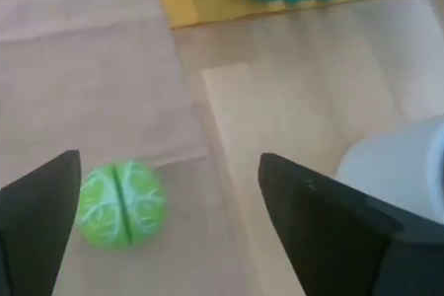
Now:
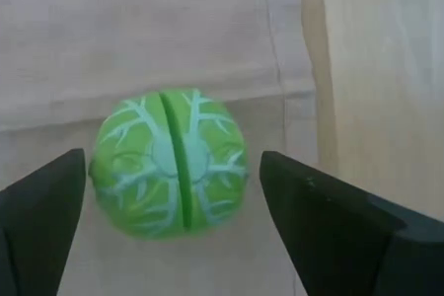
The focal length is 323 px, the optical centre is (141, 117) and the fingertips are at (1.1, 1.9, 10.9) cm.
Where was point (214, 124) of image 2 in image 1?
[139, 175]
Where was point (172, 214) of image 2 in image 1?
[118, 226]
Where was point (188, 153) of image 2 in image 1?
[124, 191]
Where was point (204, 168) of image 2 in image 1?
[133, 198]
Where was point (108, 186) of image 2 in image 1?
[82, 215]
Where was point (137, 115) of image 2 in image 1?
[97, 175]
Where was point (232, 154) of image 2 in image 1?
[150, 190]
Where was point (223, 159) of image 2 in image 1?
[145, 193]
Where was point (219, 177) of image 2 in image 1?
[143, 203]
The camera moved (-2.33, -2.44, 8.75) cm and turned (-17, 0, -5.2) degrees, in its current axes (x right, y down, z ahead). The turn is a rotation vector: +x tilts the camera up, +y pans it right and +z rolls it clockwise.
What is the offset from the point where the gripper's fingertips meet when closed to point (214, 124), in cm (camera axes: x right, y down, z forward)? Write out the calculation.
Same point in image 1: (139, 175)
Lens distortion: small
Corrected for the turn = (139, 175) rotated by (17, 0, 5.2) degrees = (138, 78)
Shift in x = 138 − 214 = -76 px
Pixels from centre = 138 − 141 = -3 px
Depth = (focal length × move right − pixels from centre × move ahead) / shift = (323 × (-2.33) − (-3) × 8.75) / (-76) = (-752.59 − (-26.25)) / (-76) = -726.34 / (-76) = 9.6 cm
Right of the camera = (x − centre x) × depth / focal length = (214 − 141) × 9.6 / 323 = 2.2 cm
Down from the camera = (y − centre y) × depth / focal length = (124 − 117) × 9.6 / 323 = 0.2 cm
From the fingertips = (right, down, depth) − fingertips = (2.2, 0.2, 9.6) − (1.1, 1.9, 10.9) = (1.1, -1.7, -1.3) cm
Between the fingers? no
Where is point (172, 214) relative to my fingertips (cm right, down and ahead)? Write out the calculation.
Same point in image 1: (118, 226)
Lens distortion: small
Corrected for the turn = (118, 226) rotated by (17, 0, 5.2) degrees = (114, 124)
Shift in y = 124 − 214 = -90 px
Pixels from centre = 124 − 117 = 7 px
Depth = (focal length × move down − pixels from centre × move ahead) / shift = (323 × (-2.44) − 7 × 8.75) / (-90) = (-788.12 − 61.25) / (-90) = -849.37 / (-90) = 9.4 cm
Right of the camera = (x − centre x) × depth / focal length = (172 − 141) × 9.4 / 323 = 0.9 cm
Down from the camera = (y − centre y) × depth / focal length = (214 − 117) × 9.4 / 323 = 2.8 cm
From the fingertips = (right, down, depth) − fingertips = (0.9, 2.8, 9.4) − (1.1, 1.9, 10.9) = (-0.2, 0.9, -1.5) cm
Between the fingers? yes
